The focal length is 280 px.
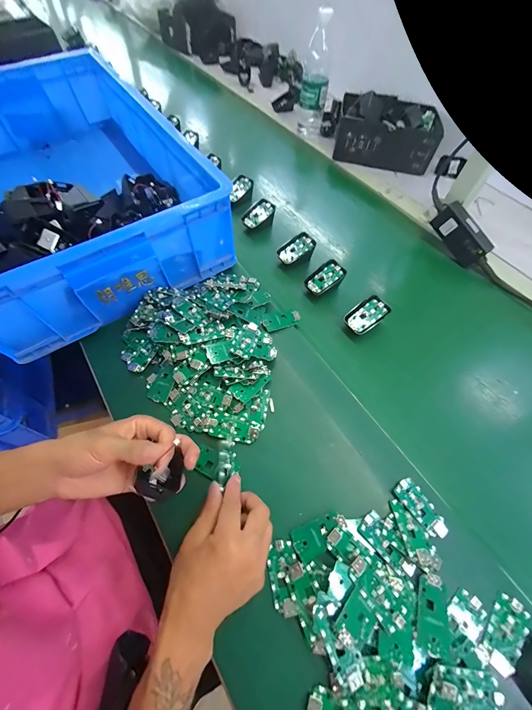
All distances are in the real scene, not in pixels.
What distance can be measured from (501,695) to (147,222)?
614 mm

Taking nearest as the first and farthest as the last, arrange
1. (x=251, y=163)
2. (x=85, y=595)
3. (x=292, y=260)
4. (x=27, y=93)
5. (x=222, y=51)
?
(x=85, y=595)
(x=292, y=260)
(x=27, y=93)
(x=222, y=51)
(x=251, y=163)

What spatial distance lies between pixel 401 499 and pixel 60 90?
1.097 m

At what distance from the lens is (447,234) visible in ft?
1.803

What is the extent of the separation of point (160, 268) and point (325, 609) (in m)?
0.474

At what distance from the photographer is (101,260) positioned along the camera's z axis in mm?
357

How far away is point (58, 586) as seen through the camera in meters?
0.319

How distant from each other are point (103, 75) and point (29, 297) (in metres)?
0.670

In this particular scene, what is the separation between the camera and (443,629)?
10.74 inches

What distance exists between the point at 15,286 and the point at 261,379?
1.046 feet

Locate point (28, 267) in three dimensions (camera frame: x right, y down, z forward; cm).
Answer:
(-27.4, -10.1, 32.5)

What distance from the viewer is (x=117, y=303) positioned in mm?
440

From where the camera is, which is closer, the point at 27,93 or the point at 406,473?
the point at 406,473

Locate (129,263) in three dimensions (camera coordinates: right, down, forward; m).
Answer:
(-0.185, -0.124, 0.380)

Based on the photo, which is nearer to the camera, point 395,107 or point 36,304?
point 36,304

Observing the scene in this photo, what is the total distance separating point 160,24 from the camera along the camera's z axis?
117.9 centimetres

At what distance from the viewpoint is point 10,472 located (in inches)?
10.24

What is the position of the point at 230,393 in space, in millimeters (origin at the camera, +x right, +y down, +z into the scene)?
(-48, 52, 383)

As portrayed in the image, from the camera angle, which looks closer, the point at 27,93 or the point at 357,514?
the point at 357,514

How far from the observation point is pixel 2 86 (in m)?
0.615

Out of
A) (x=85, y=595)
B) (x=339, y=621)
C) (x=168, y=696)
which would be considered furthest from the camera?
(x=85, y=595)

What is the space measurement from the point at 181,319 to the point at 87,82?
0.736m

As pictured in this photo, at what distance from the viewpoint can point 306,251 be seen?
521 mm
